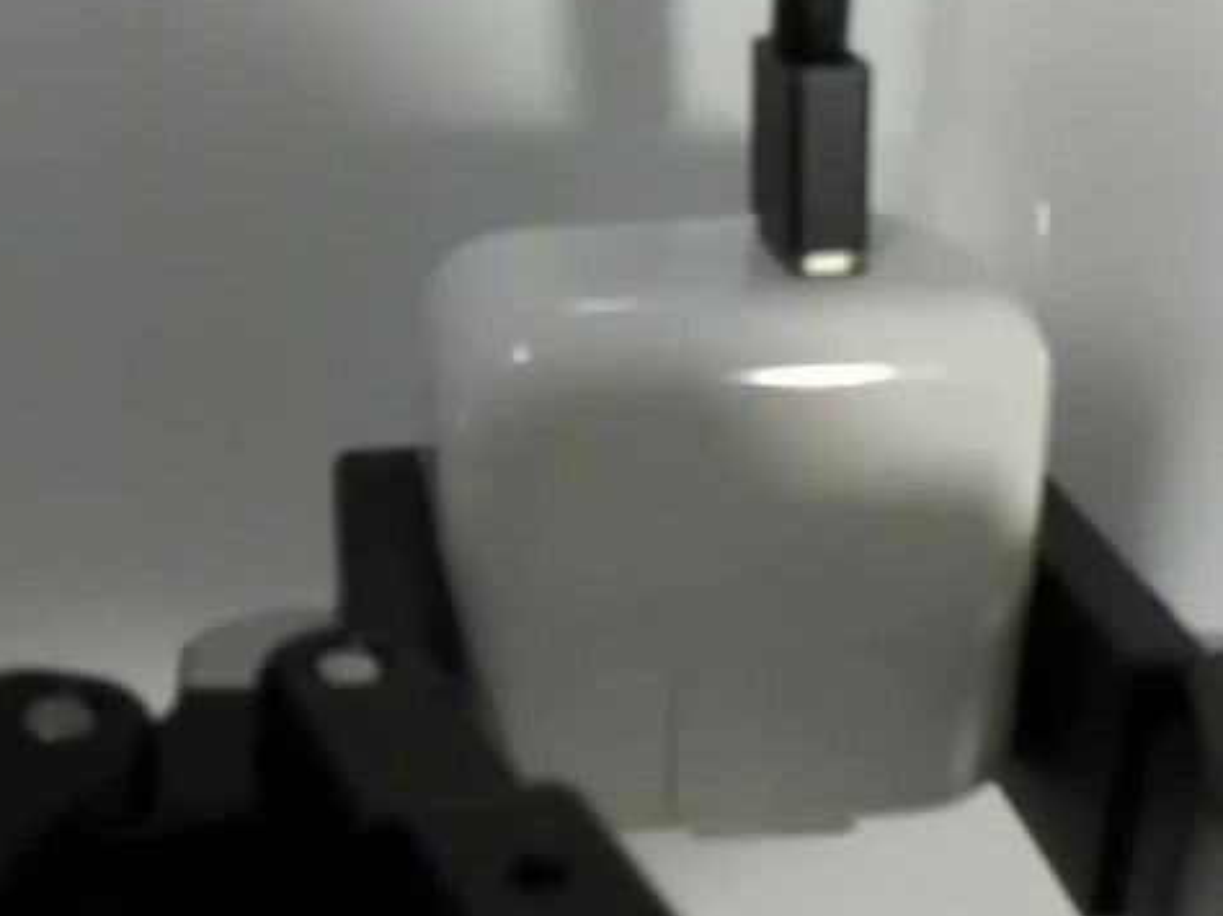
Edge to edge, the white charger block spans 47mm.
